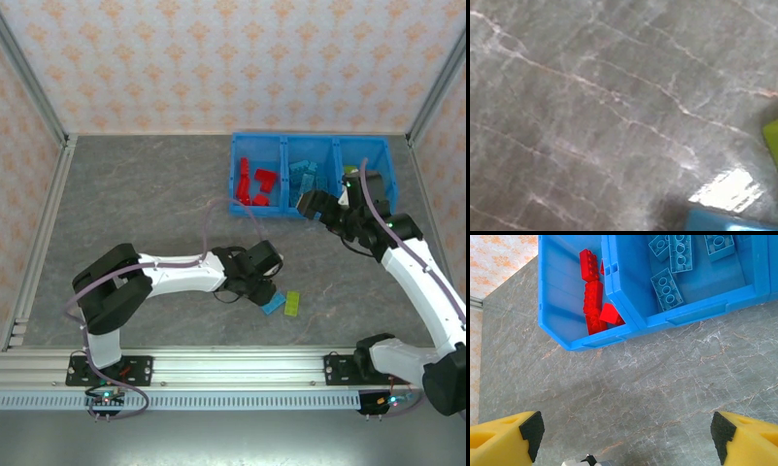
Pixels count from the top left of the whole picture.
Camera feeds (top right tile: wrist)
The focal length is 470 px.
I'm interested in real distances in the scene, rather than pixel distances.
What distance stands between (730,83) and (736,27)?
13 mm

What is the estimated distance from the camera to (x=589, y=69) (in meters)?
0.11

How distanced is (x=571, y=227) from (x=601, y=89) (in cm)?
3.2

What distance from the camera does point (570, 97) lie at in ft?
0.34

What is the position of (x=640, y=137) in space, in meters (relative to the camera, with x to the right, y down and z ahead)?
(0.004, 0.005, 0.109)

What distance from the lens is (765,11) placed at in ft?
0.39

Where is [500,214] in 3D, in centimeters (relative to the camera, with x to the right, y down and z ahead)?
(-2.7, 2.2, 10.0)

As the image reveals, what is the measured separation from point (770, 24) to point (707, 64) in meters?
0.02

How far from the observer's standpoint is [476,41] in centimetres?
10.0

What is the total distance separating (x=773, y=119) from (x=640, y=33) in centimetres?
3.9

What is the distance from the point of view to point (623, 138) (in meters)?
0.11

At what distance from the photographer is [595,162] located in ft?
0.35

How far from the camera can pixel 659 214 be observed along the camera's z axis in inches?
4.32

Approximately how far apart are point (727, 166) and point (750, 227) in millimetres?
23

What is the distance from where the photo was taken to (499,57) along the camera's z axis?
10.1 cm

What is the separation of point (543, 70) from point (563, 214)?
32mm

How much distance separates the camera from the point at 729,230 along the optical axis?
9.3cm

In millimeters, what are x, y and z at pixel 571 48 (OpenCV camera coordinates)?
(-12, -14, 105)
